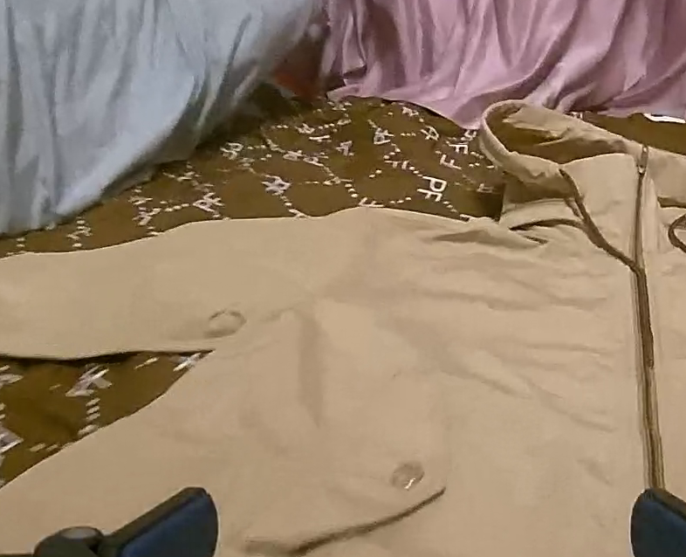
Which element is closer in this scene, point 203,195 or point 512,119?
point 512,119

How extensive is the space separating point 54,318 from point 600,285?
1.376 ft

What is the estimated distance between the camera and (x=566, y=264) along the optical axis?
507mm

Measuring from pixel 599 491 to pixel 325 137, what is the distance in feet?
2.318

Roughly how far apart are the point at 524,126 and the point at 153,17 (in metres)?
0.496

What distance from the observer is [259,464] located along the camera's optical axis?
295 millimetres

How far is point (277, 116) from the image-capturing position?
103.8 cm

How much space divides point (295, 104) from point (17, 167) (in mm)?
571

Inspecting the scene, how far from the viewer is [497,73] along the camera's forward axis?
978 mm

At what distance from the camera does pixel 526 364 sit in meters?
0.380

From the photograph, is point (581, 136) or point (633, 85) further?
point (633, 85)

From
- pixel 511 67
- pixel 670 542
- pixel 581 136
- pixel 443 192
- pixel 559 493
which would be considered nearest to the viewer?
pixel 670 542

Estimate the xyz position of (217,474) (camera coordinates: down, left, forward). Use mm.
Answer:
(88, 59, 286)

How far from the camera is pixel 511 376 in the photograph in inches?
14.49

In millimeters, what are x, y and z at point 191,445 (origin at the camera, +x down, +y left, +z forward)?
(80, 76, 306)

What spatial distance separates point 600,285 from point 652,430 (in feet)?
0.583

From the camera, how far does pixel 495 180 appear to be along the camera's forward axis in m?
0.719

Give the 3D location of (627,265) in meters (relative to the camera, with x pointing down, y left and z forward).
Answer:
(-0.013, -0.226, 0.486)

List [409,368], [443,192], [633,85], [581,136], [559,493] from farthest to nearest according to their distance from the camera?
[633,85], [443,192], [581,136], [409,368], [559,493]

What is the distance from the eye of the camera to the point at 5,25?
598mm

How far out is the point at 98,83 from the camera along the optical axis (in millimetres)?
714

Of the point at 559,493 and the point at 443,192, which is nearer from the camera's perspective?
the point at 559,493

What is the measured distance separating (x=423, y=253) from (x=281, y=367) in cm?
20.0
